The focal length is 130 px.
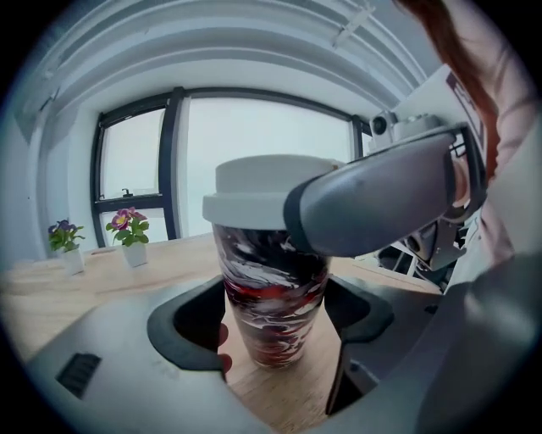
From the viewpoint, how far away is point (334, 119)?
103.2cm

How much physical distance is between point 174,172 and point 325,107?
141.8 cm

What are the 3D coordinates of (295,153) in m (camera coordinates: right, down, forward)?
(0.185, -0.523, 1.005)

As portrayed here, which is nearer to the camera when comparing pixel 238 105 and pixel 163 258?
pixel 163 258

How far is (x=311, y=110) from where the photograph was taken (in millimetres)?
968

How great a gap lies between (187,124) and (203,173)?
43.4 cm

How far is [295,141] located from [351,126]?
2.320ft

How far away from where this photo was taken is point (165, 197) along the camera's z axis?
73.8 centimetres

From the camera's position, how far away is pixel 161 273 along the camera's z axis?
22.8 cm

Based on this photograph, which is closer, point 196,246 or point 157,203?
point 196,246

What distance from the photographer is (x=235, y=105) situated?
2.707ft

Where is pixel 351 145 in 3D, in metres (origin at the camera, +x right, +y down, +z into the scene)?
(0.812, -0.728, 1.117)

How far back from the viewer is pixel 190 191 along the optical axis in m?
0.870

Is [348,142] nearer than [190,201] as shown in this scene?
No

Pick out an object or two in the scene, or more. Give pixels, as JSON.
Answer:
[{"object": "travel cup", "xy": [272, 288]}]

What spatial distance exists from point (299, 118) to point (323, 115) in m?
0.272

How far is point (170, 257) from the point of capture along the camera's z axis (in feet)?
1.001

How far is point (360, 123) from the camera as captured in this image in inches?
40.14
